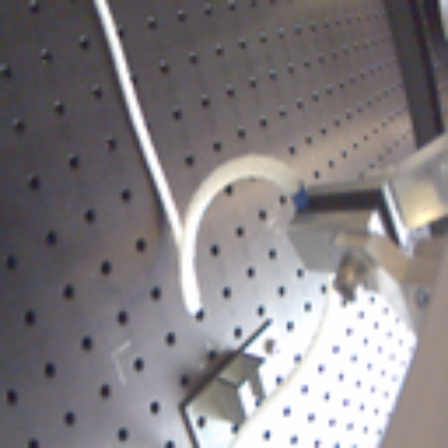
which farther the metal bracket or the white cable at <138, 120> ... the metal bracket
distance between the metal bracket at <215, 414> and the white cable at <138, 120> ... 156 mm
